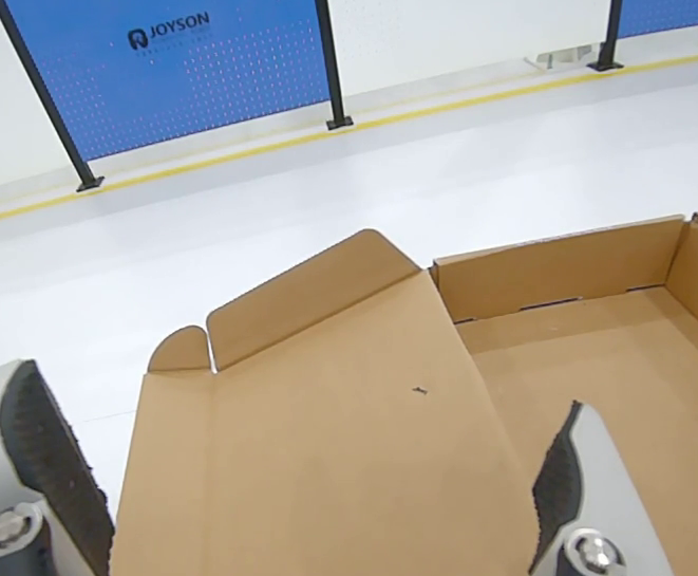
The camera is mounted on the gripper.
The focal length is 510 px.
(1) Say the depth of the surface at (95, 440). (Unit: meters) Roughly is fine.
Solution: Approx. 1.30 m
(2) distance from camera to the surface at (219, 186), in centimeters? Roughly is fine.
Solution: Approx. 250 cm
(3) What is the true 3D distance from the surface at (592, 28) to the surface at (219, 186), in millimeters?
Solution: Approx. 2082 mm
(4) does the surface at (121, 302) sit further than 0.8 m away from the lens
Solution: Yes
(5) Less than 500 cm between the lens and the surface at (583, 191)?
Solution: Yes
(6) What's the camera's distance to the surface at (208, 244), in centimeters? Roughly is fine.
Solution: Approx. 208 cm
